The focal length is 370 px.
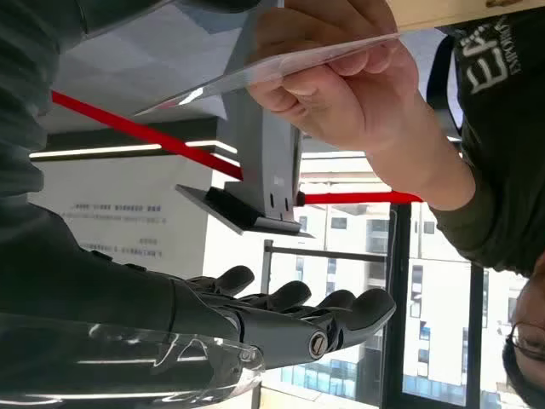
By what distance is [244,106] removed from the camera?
1.217 meters

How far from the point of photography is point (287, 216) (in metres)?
1.258

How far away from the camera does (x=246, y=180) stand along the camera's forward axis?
119.8 centimetres

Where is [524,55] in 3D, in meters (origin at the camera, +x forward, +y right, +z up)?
(0.583, 0.415, 0.245)

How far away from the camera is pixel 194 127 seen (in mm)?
3194

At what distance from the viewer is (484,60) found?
636mm

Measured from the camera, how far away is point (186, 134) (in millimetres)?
3224

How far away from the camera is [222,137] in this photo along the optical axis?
3.097 metres

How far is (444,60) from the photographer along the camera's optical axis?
86.0cm

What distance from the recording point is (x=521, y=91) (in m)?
0.589

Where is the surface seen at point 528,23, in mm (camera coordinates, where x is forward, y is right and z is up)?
(573, 415, 294)
